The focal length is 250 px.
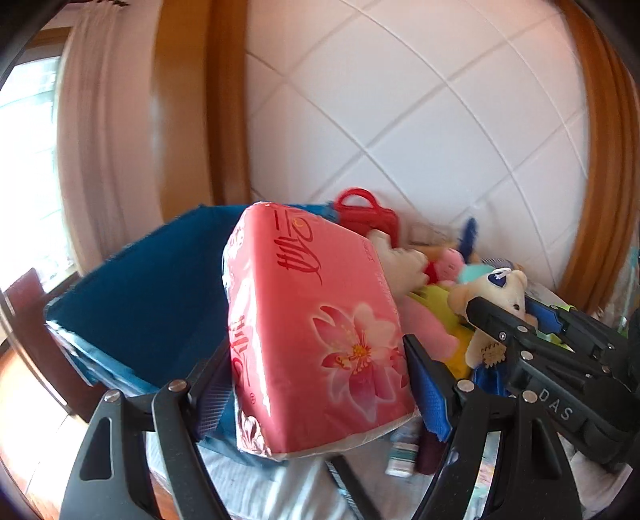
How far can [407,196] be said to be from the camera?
837mm

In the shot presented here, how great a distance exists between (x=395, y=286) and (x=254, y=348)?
0.473 meters

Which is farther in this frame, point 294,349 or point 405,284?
point 405,284

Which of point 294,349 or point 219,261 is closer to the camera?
point 294,349

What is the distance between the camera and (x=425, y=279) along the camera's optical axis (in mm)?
472

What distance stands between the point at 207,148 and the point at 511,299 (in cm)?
92.8

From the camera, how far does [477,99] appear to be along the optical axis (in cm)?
58.7

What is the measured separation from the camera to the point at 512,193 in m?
0.713

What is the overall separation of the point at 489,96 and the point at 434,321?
867 mm

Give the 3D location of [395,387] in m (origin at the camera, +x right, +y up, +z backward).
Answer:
(0.032, -0.049, -0.090)

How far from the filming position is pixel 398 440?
1.128 feet

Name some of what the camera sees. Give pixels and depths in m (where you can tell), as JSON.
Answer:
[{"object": "lily", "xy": [316, 320]}, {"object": "open blue fabric storage box", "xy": [152, 288], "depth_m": 0.470}]

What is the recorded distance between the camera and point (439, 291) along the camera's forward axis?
1.341 ft

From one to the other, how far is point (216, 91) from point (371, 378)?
0.972m

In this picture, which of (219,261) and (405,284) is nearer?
(405,284)

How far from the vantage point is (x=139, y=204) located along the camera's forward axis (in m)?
1.099

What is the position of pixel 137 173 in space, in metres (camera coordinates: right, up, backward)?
(-1.006, 0.536, -1.005)

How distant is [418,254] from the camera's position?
542 mm
